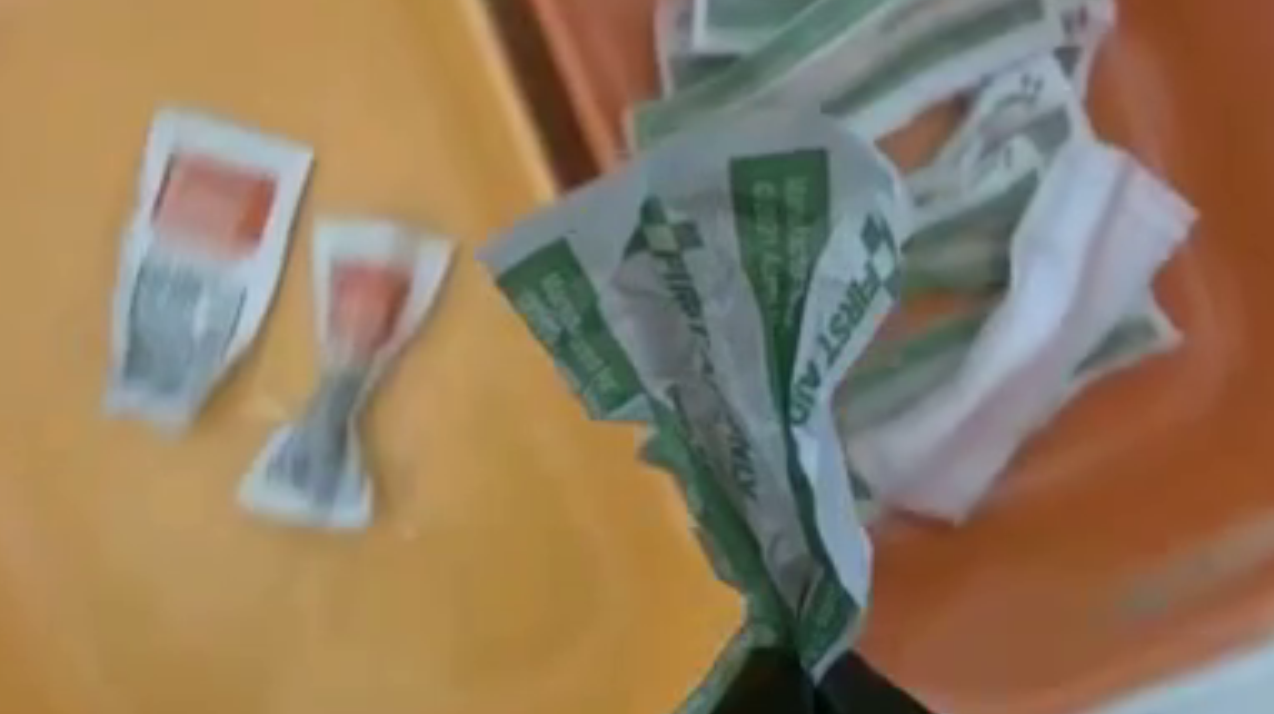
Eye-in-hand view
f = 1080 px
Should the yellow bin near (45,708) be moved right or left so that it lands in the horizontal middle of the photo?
right

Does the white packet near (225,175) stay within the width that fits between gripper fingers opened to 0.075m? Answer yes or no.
yes

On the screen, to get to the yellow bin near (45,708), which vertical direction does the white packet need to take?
down

